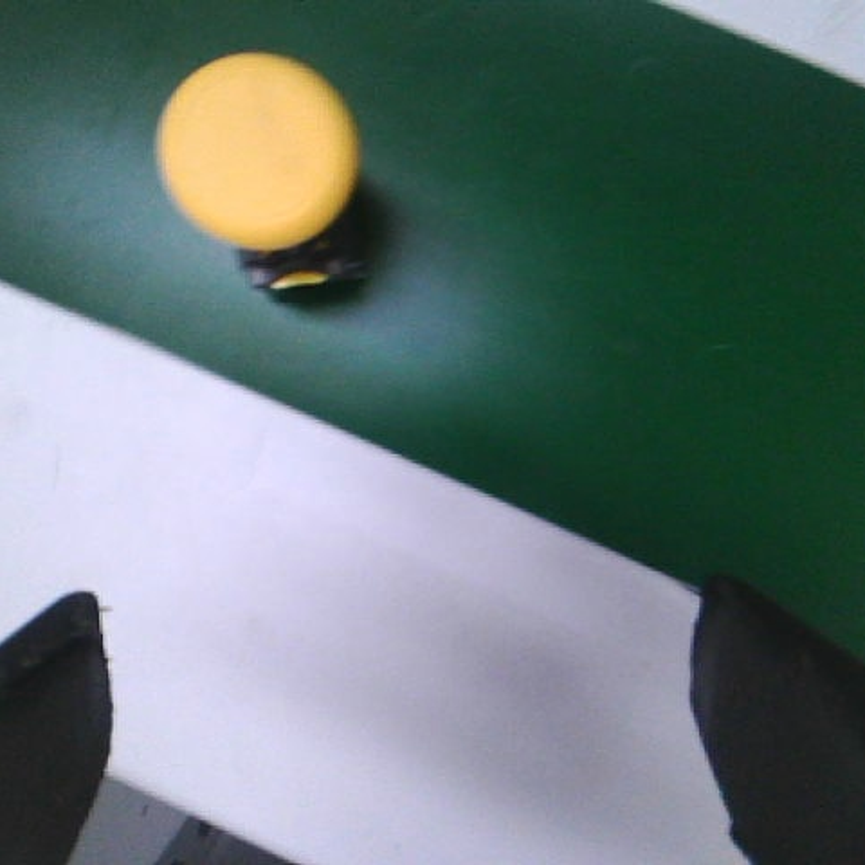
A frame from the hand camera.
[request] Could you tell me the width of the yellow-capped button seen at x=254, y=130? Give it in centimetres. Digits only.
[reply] 4.0
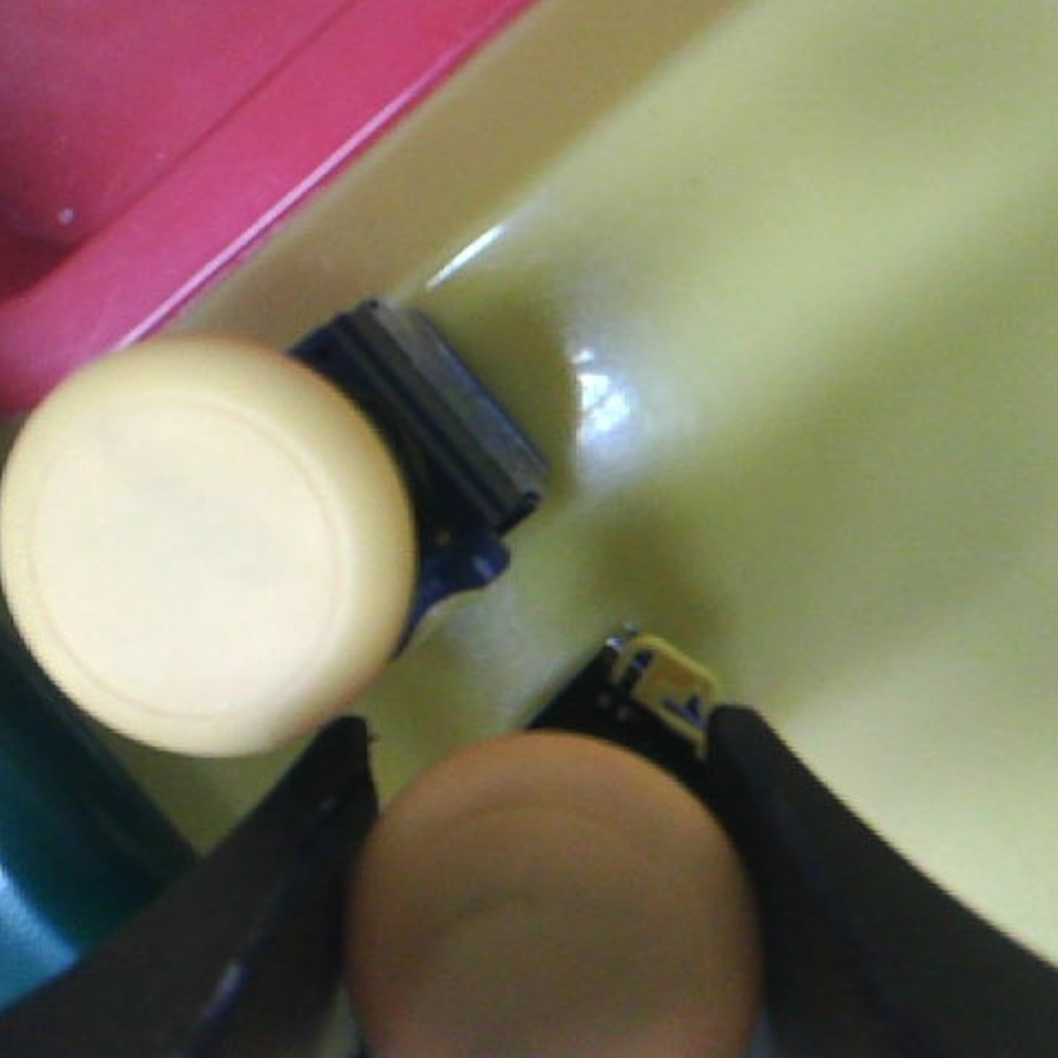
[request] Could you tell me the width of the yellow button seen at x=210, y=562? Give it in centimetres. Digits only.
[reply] 3.8
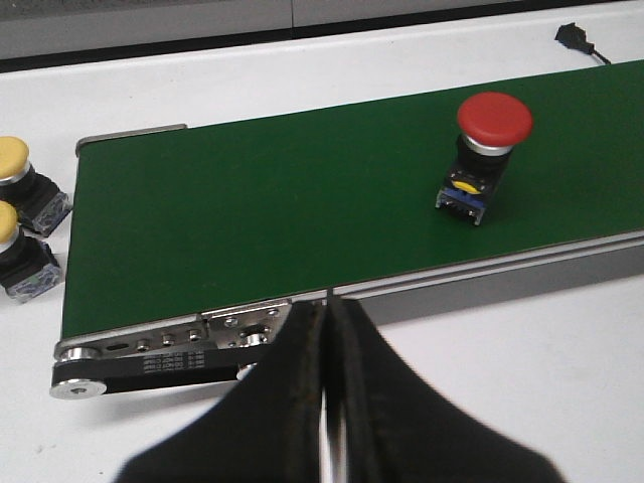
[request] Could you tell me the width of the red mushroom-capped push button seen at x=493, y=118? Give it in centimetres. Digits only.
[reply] 3.7
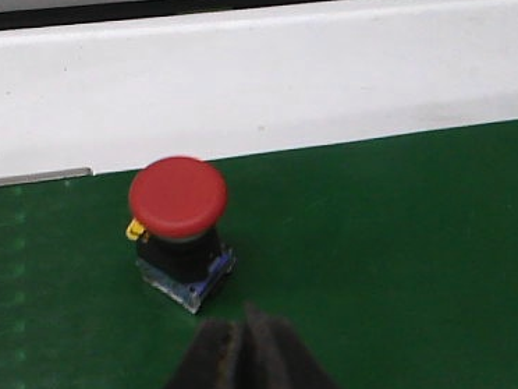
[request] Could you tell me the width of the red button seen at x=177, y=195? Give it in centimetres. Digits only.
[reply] 3.9
